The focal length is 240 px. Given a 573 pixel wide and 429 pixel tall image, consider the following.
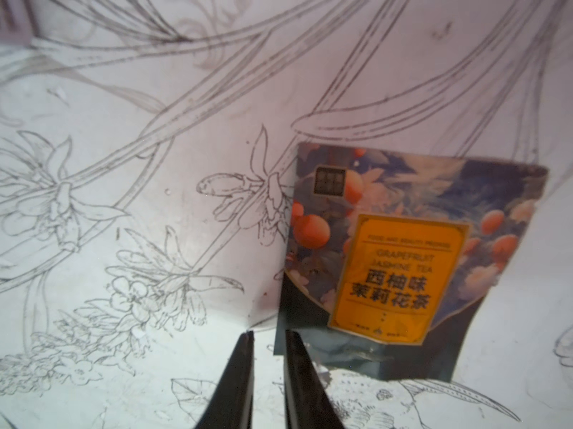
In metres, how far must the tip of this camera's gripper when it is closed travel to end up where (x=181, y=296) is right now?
0.041

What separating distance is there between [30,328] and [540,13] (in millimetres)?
211

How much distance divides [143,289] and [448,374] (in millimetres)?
140

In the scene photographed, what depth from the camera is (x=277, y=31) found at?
6.6 cm

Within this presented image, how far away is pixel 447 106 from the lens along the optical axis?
0.075 metres

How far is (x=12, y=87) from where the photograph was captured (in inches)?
2.65

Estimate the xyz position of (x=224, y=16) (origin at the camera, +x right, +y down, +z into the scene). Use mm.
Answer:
(-17, -50, 64)

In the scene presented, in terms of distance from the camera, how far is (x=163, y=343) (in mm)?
108

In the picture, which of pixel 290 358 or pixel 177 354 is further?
pixel 177 354

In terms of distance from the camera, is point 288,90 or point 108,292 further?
point 108,292

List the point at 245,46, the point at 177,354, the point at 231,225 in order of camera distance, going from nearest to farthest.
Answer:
the point at 245,46 < the point at 231,225 < the point at 177,354

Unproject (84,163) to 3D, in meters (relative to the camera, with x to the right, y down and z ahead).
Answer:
(-0.069, -0.016, 0.077)

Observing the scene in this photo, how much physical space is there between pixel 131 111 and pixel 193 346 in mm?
95

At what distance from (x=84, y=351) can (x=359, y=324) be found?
5.00 inches

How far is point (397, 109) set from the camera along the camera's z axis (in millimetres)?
75

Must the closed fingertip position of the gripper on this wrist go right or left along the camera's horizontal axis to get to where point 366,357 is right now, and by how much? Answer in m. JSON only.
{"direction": "right", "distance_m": 0.041}

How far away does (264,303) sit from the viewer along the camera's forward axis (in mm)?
101

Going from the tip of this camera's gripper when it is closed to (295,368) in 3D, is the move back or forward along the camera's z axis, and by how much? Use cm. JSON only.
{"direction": "back", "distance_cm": 2.1}

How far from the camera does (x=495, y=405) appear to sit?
129mm

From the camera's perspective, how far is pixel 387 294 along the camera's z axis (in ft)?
0.311

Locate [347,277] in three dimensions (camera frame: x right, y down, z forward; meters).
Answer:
(0.023, 0.022, 0.094)

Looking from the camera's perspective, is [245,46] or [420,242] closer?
[245,46]

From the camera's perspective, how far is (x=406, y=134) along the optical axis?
7.8 cm

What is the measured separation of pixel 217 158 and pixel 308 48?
4.1 cm

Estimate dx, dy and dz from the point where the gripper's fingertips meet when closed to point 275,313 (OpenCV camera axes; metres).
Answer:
(0.002, -0.010, 0.007)

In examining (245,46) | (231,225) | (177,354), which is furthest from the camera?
(177,354)

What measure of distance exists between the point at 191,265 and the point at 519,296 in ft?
0.428
